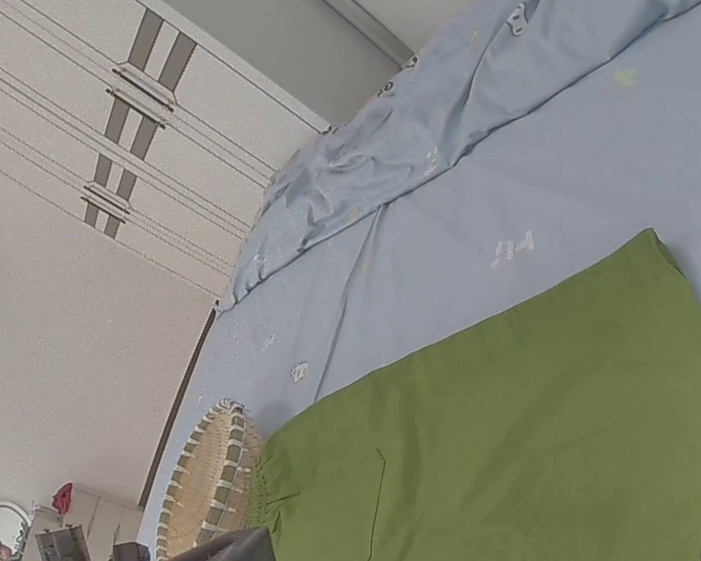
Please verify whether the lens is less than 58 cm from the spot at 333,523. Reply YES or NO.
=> YES
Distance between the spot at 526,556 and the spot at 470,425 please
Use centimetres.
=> about 11.7 cm
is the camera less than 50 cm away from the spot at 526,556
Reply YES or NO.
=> YES
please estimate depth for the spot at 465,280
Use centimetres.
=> about 46.1 cm
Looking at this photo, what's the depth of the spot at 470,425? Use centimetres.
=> about 33.8 cm
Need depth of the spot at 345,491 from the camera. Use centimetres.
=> about 42.0 cm
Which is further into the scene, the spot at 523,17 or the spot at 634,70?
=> the spot at 523,17
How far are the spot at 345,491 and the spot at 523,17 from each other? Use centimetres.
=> about 63.2 cm
